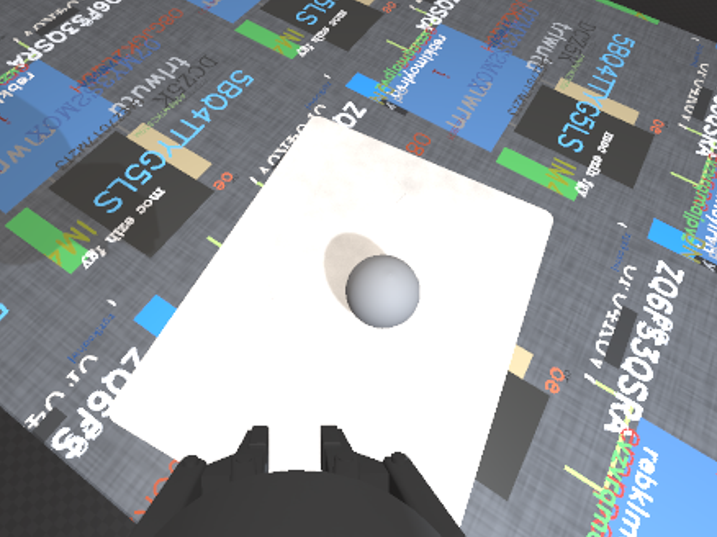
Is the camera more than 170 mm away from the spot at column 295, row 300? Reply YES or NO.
YES.
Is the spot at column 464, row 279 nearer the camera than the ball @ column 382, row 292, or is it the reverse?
ball @ column 382, row 292
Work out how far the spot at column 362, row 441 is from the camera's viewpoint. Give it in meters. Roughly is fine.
0.34
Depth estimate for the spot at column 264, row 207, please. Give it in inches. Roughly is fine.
17
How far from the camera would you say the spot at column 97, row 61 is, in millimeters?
468
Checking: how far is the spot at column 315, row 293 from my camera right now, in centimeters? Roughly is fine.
39
